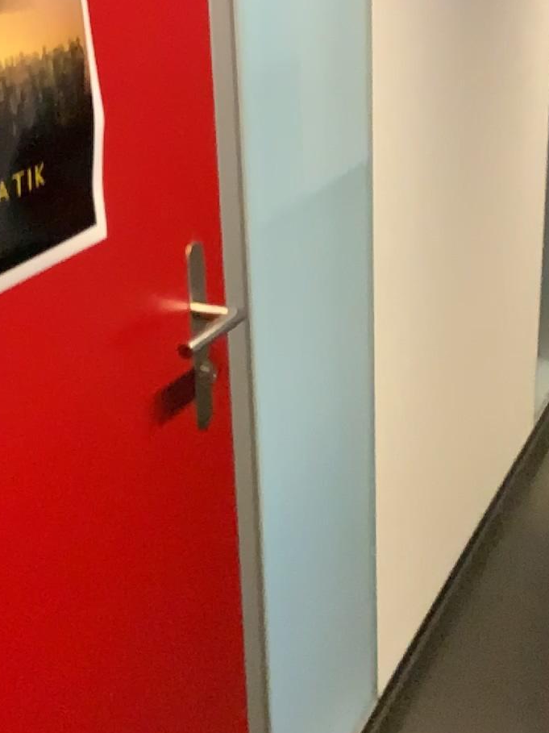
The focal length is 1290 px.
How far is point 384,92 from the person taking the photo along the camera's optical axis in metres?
2.09

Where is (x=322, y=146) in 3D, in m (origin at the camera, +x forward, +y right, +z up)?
(1.89, 0.07, 0.32)

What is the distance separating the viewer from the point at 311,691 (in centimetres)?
211

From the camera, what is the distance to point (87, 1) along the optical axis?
119cm

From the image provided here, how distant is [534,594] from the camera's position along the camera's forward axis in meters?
2.85

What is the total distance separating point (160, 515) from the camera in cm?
151

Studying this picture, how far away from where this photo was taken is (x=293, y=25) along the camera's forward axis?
173 centimetres

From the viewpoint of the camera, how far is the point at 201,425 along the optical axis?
1.59 m

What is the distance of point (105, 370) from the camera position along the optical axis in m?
1.34

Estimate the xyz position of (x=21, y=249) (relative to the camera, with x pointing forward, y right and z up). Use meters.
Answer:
(1.16, -0.23, 0.10)

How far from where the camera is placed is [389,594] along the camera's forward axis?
2436 mm
